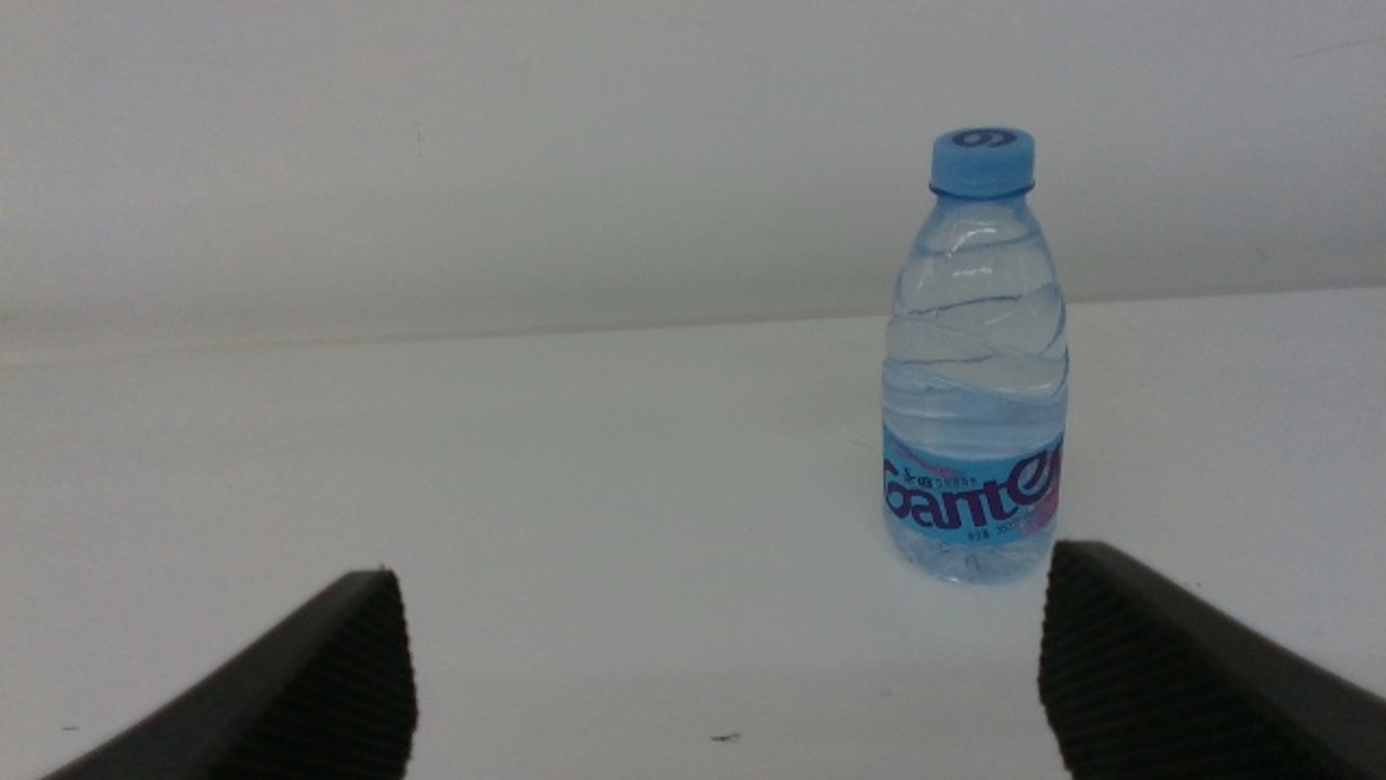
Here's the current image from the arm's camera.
1. teleop here, will the bottle at pixel (975, 371) fit between the pads at 4 in open?
A: No B: Yes
B
2. What's the blue cap at pixel (984, 154)'s width?
A: 2.4 in B: 1.2 in
B
3. Check the length of the bottle at pixel (975, 371).
A: 6.3 in B: 11.4 in
A
4. How far is the blue cap at pixel (984, 154) to the bottle at pixel (975, 371)?
A: 0.4 in B: 0.8 in C: 2.8 in D: 1.5 in
C
